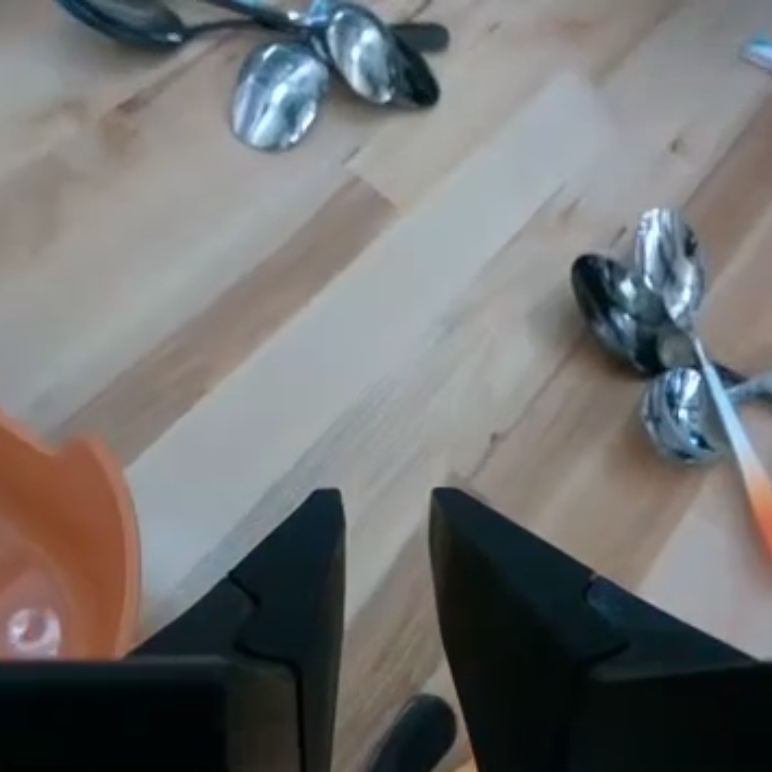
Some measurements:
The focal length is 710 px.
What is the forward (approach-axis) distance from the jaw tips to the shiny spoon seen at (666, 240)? 0.228 m.
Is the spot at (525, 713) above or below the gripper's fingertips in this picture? Below.
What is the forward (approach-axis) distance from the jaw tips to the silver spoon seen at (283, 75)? 0.279 m.
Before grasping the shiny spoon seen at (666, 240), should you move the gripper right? Yes.
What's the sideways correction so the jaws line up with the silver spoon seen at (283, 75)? 0.030 m to the left.
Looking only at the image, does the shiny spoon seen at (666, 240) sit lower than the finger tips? No.
